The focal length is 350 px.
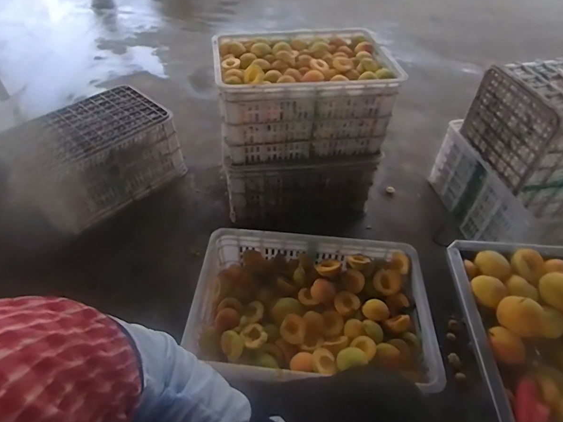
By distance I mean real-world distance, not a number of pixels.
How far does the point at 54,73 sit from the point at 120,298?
1.856m

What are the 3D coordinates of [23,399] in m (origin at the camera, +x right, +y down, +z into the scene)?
(-0.116, 0.084, 0.159)

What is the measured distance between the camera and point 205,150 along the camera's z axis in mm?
1732

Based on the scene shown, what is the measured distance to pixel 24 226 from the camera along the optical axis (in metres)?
1.166

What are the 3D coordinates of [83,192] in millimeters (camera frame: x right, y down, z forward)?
(-700, -65, 1250)

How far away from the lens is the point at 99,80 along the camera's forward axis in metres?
2.174

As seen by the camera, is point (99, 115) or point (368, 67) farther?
point (99, 115)

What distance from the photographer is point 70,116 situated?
1319mm

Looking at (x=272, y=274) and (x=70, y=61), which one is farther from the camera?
(x=70, y=61)

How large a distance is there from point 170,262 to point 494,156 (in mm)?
1166

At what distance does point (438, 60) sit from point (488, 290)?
207.4 cm

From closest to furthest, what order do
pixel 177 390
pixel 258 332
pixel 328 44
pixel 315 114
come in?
pixel 177 390 → pixel 258 332 → pixel 315 114 → pixel 328 44

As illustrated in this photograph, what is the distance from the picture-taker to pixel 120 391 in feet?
0.830

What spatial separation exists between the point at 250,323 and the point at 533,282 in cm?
58.4

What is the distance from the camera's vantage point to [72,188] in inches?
47.85

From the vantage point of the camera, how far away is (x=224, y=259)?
101.2cm

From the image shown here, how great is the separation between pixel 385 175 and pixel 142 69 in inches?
66.53

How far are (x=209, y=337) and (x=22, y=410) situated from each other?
70.7 centimetres

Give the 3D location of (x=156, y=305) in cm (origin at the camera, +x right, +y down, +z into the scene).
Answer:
(-41.9, 32.0, 118.8)

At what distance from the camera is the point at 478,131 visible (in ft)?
4.048

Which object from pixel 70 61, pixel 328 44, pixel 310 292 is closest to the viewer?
pixel 310 292

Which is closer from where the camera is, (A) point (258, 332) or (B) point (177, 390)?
(B) point (177, 390)

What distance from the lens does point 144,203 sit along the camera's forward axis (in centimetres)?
131.9
